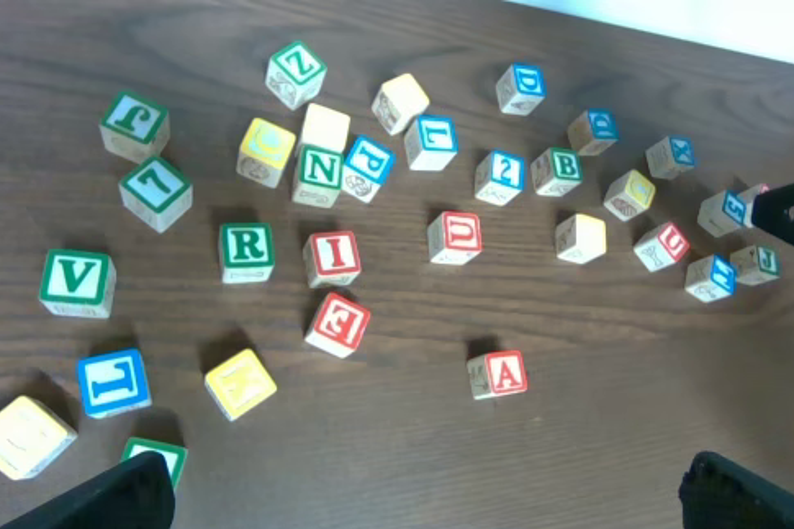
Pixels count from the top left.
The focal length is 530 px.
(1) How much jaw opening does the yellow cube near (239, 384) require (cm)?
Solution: To fit around the yellow cube near (239, 384), the fingers should spread 3.0 cm.
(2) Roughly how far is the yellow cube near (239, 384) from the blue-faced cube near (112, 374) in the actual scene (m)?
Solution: The distance from the yellow cube near (239, 384) to the blue-faced cube near (112, 374) is 0.066 m.
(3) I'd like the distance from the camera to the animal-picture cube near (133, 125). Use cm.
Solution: From the lens, the animal-picture cube near (133, 125) is about 32.4 cm away.
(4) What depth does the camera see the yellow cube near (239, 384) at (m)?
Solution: In this image, the depth of the yellow cube near (239, 384) is roughly 0.307 m.
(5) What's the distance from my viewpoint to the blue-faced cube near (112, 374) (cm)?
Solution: Along the camera's viewing axis, the blue-faced cube near (112, 374) is 28.3 cm out.
